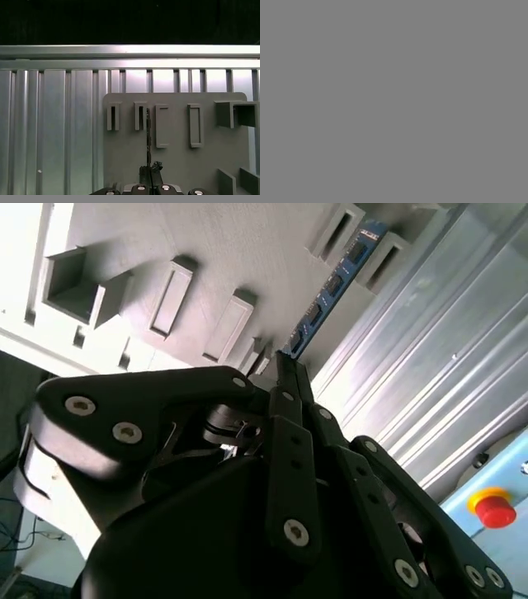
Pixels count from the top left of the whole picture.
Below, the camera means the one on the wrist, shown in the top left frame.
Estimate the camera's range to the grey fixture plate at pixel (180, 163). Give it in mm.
Depth: 260 mm.
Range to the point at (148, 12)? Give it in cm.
107.7 cm or so.
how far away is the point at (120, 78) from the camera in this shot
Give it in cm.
It's roughly 27.5 cm from the lens.
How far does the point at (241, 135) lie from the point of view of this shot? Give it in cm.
It's roughly 26.1 cm from the lens.
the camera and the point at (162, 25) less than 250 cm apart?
yes
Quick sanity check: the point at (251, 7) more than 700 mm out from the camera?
yes
